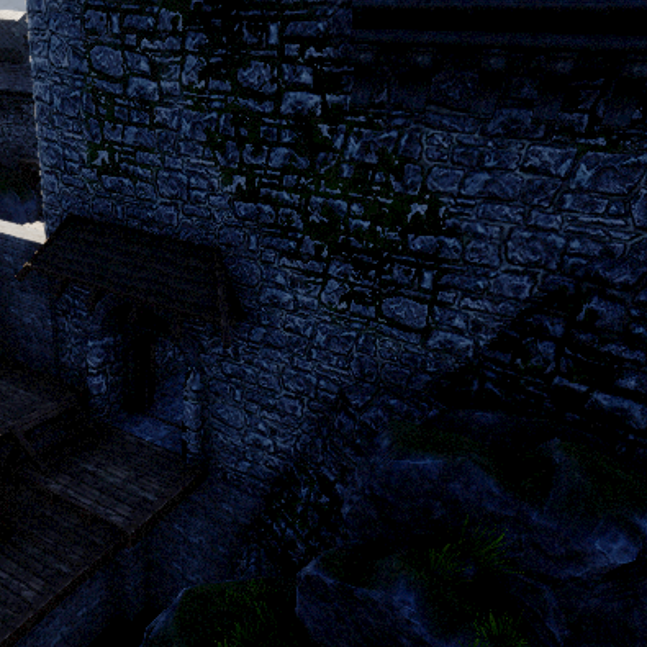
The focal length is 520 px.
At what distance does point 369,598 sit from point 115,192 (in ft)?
32.3

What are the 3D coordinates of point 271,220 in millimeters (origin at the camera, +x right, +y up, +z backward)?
(-1078, 1959, -10545)

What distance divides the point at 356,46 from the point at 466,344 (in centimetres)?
512

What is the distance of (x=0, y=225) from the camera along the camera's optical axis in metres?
14.1

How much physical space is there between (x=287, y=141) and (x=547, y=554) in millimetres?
7916

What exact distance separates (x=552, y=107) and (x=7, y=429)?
12329 mm

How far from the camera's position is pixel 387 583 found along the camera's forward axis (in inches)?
293

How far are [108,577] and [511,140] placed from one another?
47.6 ft

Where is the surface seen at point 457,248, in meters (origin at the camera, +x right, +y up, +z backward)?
(2.16, 1.18, -9.43)

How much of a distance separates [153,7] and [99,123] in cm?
254

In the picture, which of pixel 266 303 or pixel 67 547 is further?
pixel 67 547

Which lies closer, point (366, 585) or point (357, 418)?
point (366, 585)

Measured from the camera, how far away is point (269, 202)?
10.5m

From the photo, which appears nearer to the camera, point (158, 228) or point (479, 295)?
point (479, 295)

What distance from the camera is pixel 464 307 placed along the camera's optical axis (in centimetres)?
963

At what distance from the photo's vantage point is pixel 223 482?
12.8 m

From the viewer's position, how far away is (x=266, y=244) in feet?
35.2

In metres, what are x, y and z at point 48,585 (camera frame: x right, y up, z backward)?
(-6.53, -6.24, -11.01)

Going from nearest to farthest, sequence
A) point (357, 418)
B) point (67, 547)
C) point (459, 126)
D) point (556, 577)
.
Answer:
point (556, 577) < point (459, 126) < point (357, 418) < point (67, 547)

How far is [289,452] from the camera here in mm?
11847

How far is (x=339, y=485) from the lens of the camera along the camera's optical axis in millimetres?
10536

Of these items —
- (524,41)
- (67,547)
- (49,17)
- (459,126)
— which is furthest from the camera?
(67,547)

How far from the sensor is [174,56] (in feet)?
34.2
